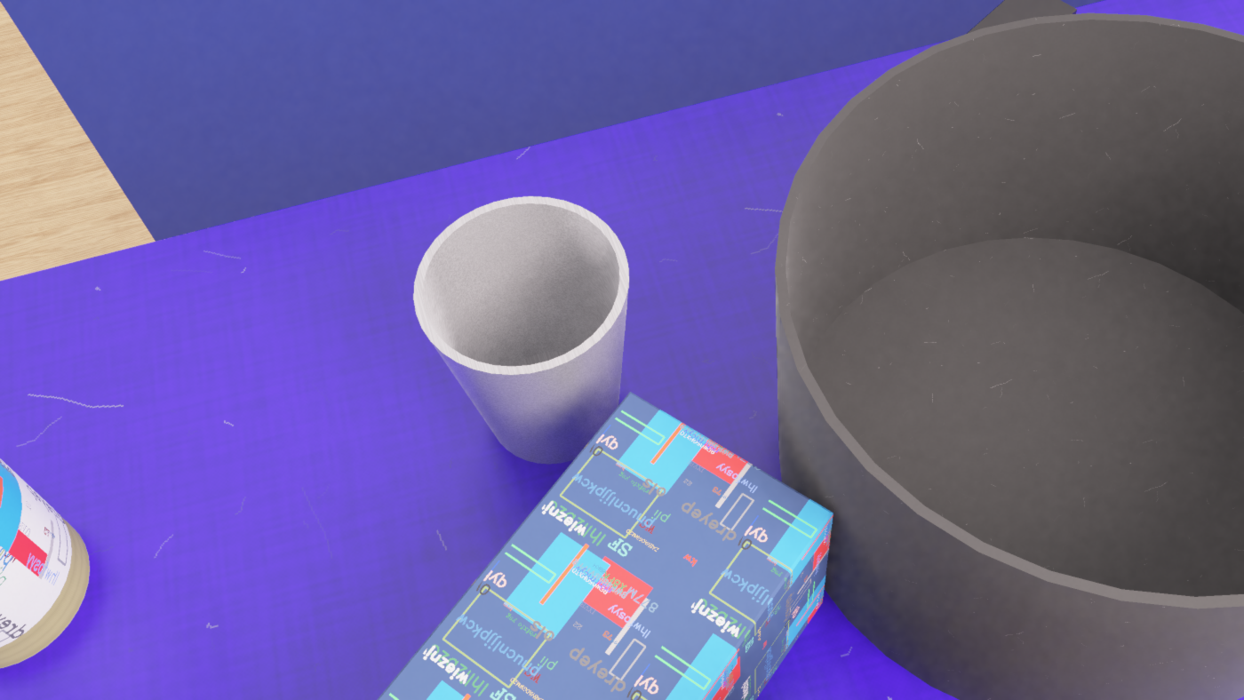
Q: What is the distance between the camera and the cup located at (530, 314) in cm?
A: 47.9 cm
Q: What is the distance between the camera and pixel (704, 330) in cm?
A: 50.1 cm
Q: What is the distance between the camera and pixel (1235, 395) in cm?
A: 46.2 cm
Q: What is the distance between the camera and pixel (1086, 278) in cm?
A: 49.3 cm
Q: What is the distance between the camera and pixel (626, 233) in cm?
A: 52.9 cm
Q: What is the distance between the camera and pixel (764, 676) in cm?
A: 41.4 cm
Q: What's the z-distance of pixel (986, 371) from the camera in cm?
A: 47.6 cm
